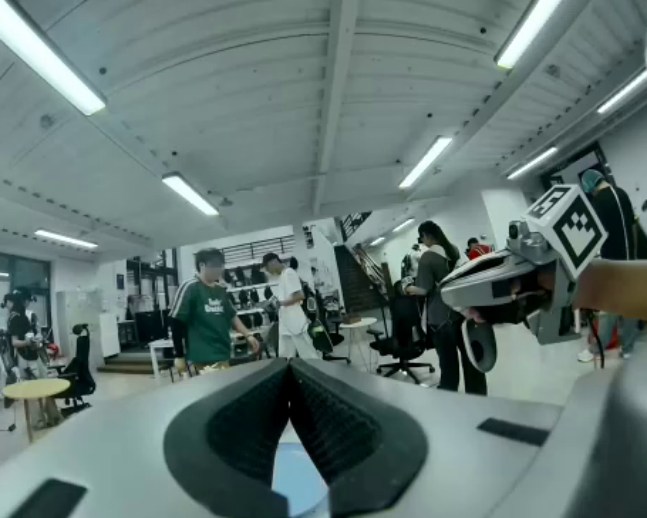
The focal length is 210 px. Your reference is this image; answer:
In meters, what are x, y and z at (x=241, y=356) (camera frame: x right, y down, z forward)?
(-0.830, 1.033, 2.025)

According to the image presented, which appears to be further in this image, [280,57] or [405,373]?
[405,373]

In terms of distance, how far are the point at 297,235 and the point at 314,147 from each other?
2008 mm

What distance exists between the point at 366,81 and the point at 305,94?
1.857 feet

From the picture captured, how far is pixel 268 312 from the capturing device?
11.794 ft

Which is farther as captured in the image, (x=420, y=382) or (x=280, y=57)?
(x=420, y=382)

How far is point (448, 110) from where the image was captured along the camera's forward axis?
83.30 inches

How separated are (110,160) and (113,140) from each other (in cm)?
68.4

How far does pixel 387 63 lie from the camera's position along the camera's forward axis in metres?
1.43

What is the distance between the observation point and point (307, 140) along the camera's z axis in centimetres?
230.1

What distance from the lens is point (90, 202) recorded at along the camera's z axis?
1.94m

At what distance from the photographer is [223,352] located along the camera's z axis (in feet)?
4.86

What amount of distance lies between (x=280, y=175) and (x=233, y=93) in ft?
5.08

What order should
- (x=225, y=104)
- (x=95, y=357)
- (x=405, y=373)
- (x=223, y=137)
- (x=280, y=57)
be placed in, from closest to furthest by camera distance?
(x=280, y=57), (x=225, y=104), (x=223, y=137), (x=405, y=373), (x=95, y=357)

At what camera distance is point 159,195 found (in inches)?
97.05

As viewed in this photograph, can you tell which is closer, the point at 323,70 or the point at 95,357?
the point at 323,70

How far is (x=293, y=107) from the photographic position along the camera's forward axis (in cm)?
176.4

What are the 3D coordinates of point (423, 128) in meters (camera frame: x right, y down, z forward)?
(1.324, -1.633, 2.444)

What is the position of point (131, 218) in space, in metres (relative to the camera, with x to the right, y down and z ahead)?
(-3.269, -0.696, 2.768)

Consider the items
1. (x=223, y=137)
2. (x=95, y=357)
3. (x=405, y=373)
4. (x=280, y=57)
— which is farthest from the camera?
(x=95, y=357)

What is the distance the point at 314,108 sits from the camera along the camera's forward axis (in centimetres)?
184.3

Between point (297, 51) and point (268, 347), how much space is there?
3.66m

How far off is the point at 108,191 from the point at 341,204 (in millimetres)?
4057
